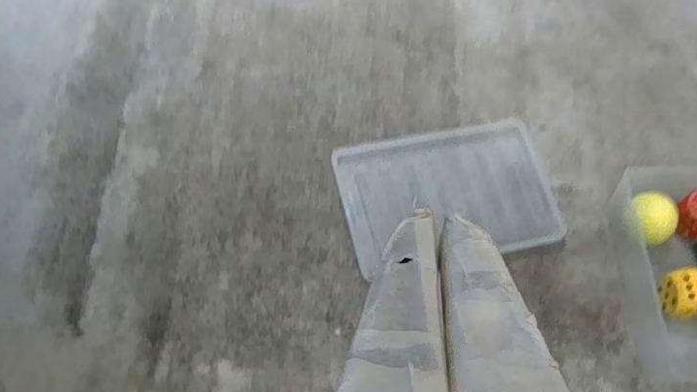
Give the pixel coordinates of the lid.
[448, 185]

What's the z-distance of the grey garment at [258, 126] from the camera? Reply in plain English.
I can't see the grey garment here.

